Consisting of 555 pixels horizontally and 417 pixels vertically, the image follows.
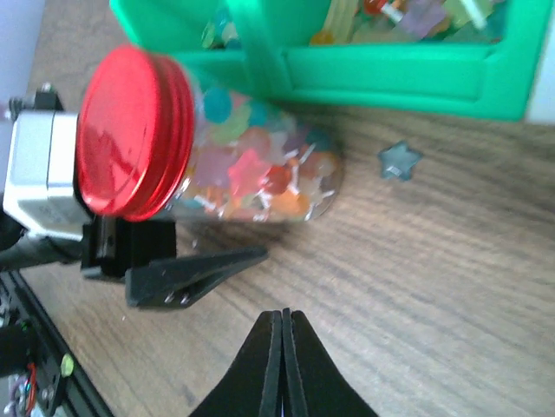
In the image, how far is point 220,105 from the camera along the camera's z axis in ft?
0.429

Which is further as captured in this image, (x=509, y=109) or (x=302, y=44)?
(x=302, y=44)

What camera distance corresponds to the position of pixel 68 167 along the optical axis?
0.140 meters

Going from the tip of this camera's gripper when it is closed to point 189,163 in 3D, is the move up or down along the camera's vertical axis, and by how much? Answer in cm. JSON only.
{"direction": "up", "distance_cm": 5.0}

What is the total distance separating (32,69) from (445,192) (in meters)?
0.635

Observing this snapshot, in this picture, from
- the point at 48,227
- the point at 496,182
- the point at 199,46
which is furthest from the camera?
the point at 199,46

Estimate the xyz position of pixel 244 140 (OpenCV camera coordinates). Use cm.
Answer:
(-1.3, -2.8, 13.8)

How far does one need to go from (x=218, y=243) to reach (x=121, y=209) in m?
0.141

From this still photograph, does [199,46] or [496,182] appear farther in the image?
[199,46]

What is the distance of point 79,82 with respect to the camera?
16.84 inches

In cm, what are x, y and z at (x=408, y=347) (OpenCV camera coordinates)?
(6.8, 7.1, 17.1)

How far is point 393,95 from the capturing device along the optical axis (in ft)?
0.493

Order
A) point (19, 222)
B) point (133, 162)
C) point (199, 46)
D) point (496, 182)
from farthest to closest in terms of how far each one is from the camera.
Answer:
point (199, 46) > point (19, 222) > point (496, 182) > point (133, 162)

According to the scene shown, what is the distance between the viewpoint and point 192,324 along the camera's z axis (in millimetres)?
270

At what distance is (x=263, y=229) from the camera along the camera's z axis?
0.233 meters

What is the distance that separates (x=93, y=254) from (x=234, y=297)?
99 millimetres

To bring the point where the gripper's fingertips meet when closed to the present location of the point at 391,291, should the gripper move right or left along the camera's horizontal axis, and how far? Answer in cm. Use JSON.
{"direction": "right", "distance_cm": 6.0}

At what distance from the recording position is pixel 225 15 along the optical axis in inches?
10.45

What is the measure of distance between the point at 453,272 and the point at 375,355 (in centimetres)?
6.1

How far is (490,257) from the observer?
0.503 ft

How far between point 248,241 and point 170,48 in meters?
0.157

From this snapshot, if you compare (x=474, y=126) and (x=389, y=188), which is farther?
(x=389, y=188)

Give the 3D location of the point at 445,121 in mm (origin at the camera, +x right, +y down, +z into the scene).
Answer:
(85, -44, 169)

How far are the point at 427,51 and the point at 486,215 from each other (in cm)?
7.8

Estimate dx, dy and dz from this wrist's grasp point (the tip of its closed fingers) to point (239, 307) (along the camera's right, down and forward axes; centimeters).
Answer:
(-2.7, 3.6, 14.6)

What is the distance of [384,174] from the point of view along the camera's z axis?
0.607 ft

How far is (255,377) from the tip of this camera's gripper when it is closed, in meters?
0.036
